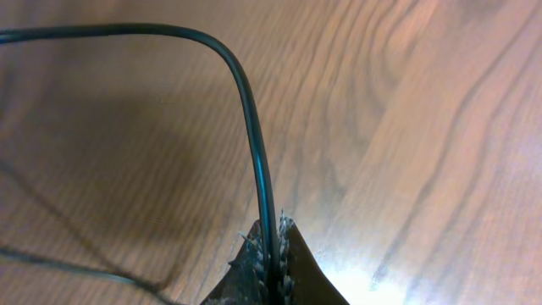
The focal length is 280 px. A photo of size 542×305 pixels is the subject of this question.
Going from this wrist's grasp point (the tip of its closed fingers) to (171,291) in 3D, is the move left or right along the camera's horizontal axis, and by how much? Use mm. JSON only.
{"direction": "left", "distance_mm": 52}

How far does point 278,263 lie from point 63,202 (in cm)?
13.3

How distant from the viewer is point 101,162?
0.499ft

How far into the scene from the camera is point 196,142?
6.41 inches

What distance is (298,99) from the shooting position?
17.9cm

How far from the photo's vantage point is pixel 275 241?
0.078 m

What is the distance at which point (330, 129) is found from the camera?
0.179 meters

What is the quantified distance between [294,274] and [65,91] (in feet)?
0.544

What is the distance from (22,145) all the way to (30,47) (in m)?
0.057

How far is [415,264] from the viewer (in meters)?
0.172

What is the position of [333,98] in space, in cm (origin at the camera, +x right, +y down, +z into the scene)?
(4.3, -3.5, 18.3)

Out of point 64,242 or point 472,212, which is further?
point 472,212

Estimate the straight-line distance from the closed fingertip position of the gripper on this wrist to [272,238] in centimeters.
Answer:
1.8

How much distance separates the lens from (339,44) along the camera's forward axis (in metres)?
0.191

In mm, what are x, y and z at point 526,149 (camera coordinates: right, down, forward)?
(192, -1, 203)

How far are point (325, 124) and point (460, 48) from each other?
0.427 ft

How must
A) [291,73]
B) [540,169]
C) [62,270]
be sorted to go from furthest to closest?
1. [540,169]
2. [291,73]
3. [62,270]

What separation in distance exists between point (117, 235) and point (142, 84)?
0.287 ft

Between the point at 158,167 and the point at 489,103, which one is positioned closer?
the point at 158,167

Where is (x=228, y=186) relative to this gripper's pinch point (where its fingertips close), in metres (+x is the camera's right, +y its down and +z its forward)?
(-0.023, -0.014, 0.067)

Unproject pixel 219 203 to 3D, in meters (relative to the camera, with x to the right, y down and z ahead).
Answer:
(-0.028, 0.030, 0.159)

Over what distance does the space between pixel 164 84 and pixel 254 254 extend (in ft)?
0.430

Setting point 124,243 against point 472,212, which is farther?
point 472,212

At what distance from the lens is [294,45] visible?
18.5cm

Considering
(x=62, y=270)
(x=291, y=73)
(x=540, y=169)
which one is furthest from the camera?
(x=540, y=169)

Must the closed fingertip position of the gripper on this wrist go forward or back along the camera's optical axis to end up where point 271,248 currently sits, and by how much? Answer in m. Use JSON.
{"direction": "back", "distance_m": 0.020}

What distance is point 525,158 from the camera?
20.1 centimetres
